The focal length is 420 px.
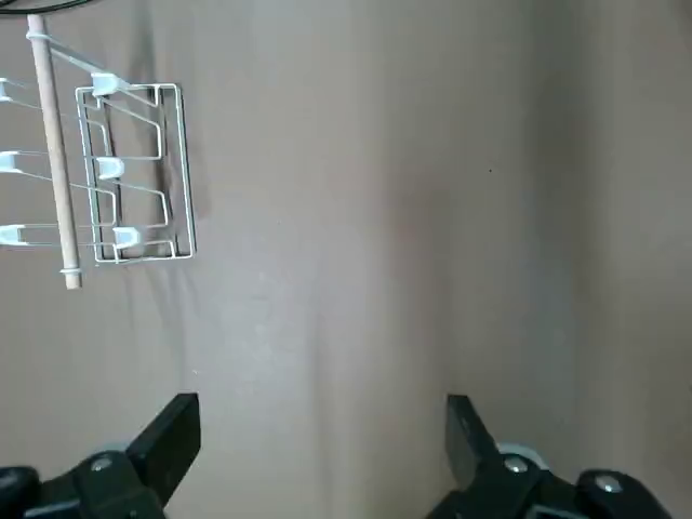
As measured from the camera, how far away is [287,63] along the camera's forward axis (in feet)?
1.820

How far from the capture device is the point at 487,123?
56.8 cm

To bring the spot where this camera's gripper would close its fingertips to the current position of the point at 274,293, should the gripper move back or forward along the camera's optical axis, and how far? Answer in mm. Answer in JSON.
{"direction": "forward", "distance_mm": 437}

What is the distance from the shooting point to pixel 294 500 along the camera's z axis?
0.633 m

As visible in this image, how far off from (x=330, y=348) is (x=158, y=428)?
0.495m

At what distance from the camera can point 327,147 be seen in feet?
1.866

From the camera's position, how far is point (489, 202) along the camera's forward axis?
1.907ft

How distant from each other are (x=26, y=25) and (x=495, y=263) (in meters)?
0.700

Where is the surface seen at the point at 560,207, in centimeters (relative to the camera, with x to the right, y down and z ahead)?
(29.7, -8.2, 58.3)

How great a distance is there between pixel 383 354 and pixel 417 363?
0.053m

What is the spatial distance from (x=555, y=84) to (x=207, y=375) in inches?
24.92

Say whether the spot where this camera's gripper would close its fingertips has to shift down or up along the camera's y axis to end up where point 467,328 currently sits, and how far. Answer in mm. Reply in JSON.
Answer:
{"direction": "down", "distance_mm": 39}

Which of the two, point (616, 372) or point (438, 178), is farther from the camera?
point (616, 372)

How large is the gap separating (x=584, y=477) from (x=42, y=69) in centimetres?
39.8

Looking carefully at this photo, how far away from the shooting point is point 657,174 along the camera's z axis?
0.580m

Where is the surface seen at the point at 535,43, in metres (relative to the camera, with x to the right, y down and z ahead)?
(0.251, -0.297, 0.556)

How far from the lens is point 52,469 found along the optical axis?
2.029ft

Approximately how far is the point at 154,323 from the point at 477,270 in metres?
0.465

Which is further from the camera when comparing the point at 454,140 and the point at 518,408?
the point at 518,408

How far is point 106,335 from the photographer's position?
596 millimetres

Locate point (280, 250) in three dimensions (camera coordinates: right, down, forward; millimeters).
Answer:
(-94, -21, 586)

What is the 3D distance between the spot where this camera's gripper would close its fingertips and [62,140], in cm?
29.8

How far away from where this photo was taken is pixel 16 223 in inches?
22.65

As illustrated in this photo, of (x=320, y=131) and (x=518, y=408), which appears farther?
(x=518, y=408)

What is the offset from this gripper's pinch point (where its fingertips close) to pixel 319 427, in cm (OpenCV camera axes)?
(-3.4, 18.9, 46.3)
